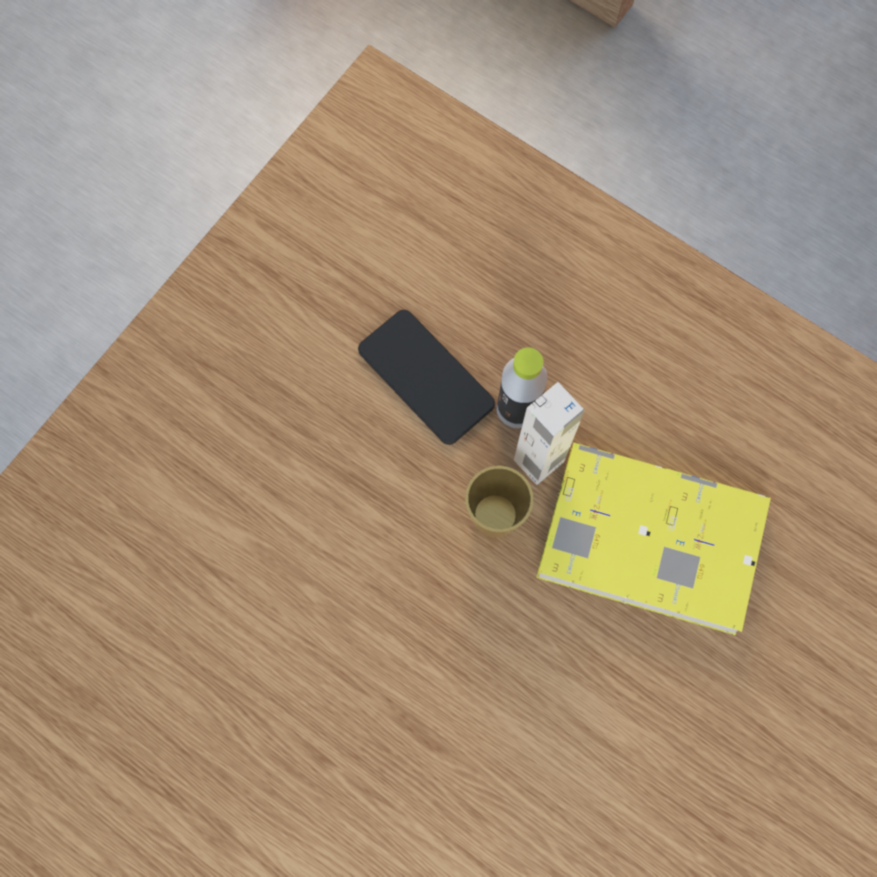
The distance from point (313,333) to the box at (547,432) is 0.35 m.
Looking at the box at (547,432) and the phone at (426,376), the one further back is the phone.
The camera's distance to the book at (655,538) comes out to 1.29 m.
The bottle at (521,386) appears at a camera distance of 1.24 m.
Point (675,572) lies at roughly 1.28 m from the camera.
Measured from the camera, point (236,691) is 1.27 m away.
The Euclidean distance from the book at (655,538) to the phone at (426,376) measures 0.31 m.
